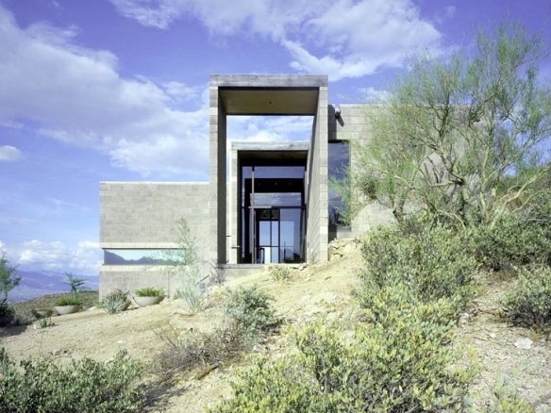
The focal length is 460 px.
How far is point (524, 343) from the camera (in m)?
4.385
